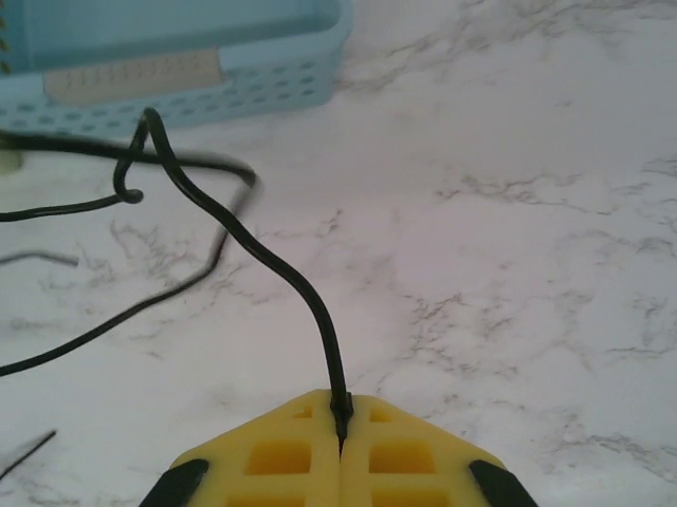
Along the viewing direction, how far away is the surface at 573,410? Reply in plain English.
The surface at 573,410 sits 255mm from the camera.
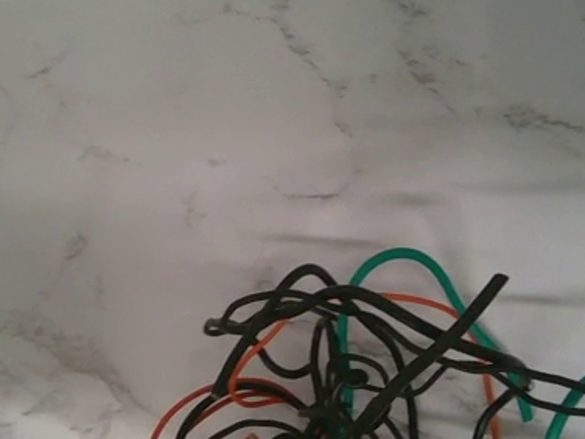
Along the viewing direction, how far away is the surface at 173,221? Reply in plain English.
The surface at 173,221 sits 224mm from the camera.
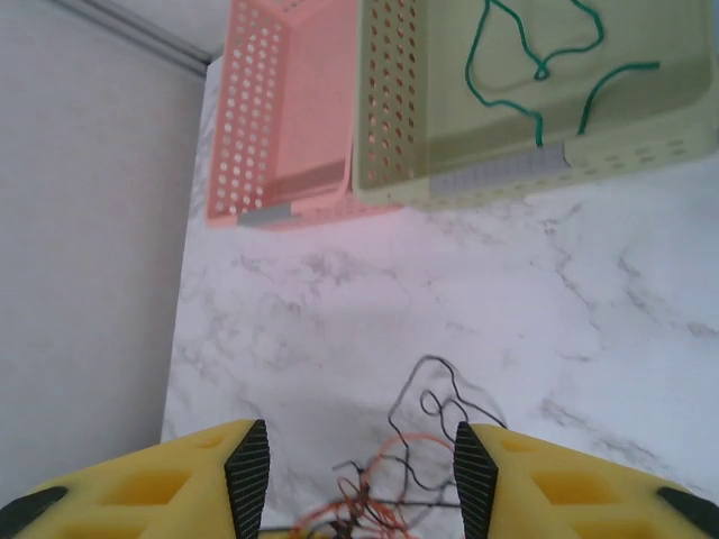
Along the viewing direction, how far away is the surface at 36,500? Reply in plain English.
The surface at 36,500 sits 62mm from the camera.
